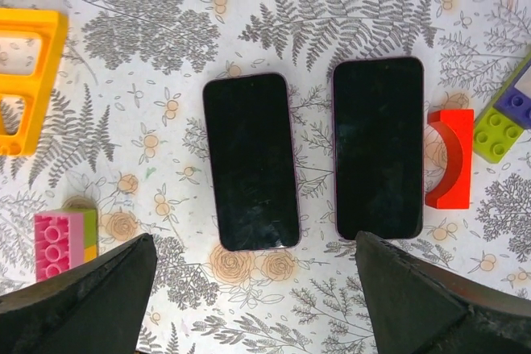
In the image, the sideways direction toward the orange arch block at <451, 122> for the gripper is right.
If the robot picked up the phone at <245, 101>, it would carry it to the purple brick at <518, 108> by moving it to the right in the frame.
